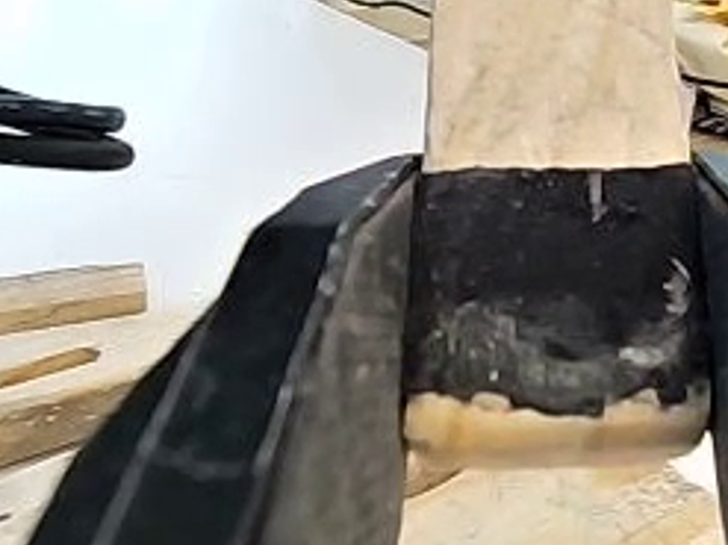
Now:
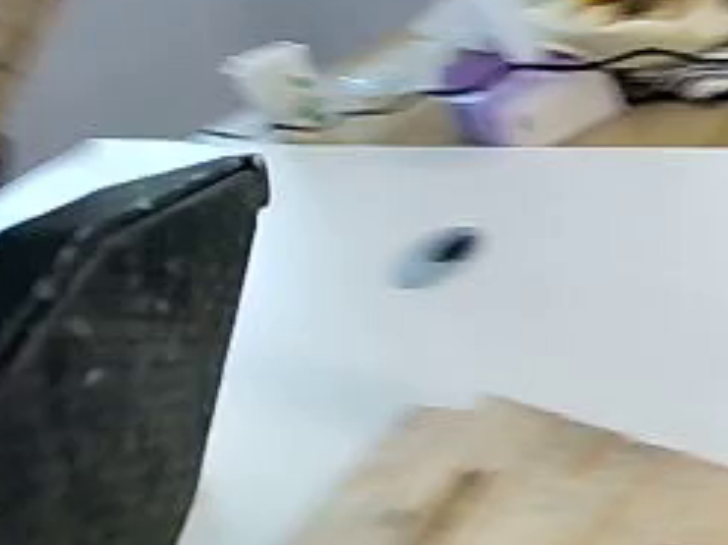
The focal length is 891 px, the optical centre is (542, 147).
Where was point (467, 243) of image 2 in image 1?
hidden
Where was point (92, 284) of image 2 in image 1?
on the gripper
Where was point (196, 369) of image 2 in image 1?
on the gripper
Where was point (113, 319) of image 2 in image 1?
on the gripper
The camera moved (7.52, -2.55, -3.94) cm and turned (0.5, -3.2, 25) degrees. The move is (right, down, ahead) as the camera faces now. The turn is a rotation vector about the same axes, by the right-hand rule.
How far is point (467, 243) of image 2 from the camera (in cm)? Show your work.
Same point in image 1: hidden, so can't triangulate
Depth by eye ≈ 48.8 cm
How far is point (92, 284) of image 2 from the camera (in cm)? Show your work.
Same point in image 1: it moves with the camera, so can't triangulate
Depth by eye ≈ 6.6 cm
